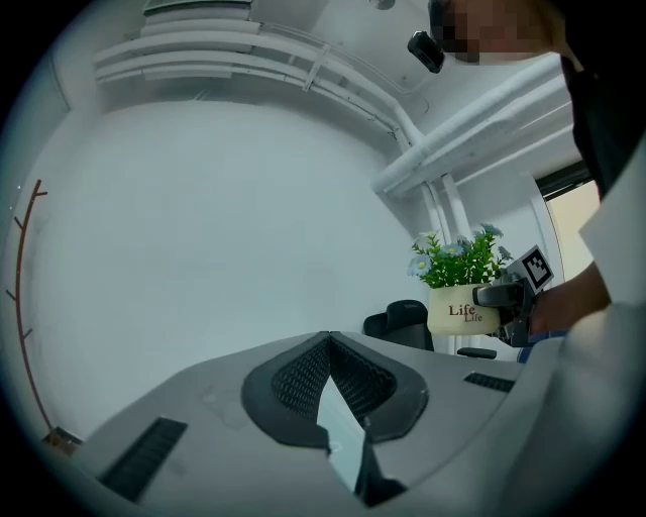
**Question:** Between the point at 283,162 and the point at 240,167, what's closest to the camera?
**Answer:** the point at 240,167

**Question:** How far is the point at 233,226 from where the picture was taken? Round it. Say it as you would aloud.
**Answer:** sixty-five centimetres

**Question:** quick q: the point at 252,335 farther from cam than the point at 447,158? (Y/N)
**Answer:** N

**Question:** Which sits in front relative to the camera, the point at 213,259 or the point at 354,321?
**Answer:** the point at 213,259

